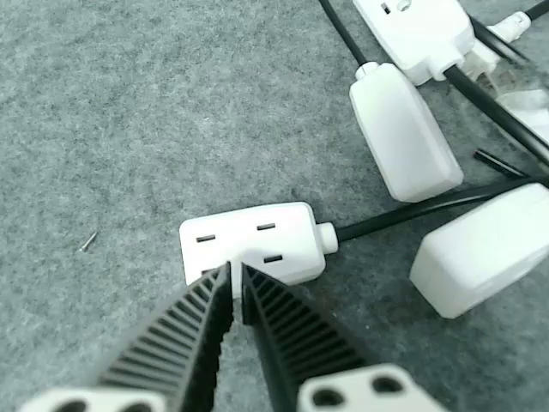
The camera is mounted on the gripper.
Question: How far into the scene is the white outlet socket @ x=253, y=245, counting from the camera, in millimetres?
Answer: Approx. 136 mm.

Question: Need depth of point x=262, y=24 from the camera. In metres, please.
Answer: Approx. 0.185 m.

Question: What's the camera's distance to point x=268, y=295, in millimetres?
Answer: Approx. 106 mm.

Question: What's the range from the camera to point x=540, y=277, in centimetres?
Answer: Approx. 14.2 cm.

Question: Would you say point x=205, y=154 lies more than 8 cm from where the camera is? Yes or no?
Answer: Yes.

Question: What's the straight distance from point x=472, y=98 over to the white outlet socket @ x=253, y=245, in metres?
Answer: Approx. 0.097 m.

